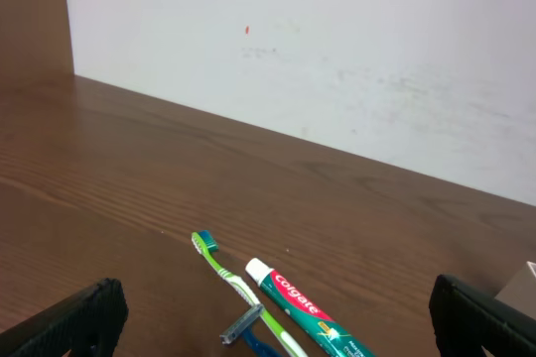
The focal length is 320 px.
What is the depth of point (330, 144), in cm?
61.9
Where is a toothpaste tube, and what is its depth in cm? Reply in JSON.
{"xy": [306, 312], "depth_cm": 27.1}
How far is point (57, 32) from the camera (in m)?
0.611
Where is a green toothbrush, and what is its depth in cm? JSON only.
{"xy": [204, 243], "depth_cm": 32.7}
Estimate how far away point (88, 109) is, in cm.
55.6
